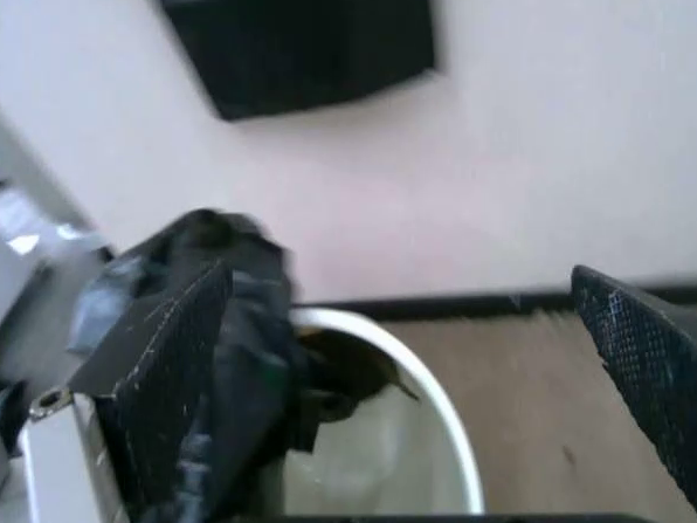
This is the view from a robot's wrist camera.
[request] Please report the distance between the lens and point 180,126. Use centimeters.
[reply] 55.6 centimeters
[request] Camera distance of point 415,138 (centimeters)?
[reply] 49.3 centimeters
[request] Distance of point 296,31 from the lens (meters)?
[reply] 0.403 meters
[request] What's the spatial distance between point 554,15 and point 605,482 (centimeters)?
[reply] 47.3 centimeters
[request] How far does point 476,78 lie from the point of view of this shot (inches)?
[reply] 16.8 inches
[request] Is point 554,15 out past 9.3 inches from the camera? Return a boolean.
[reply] true
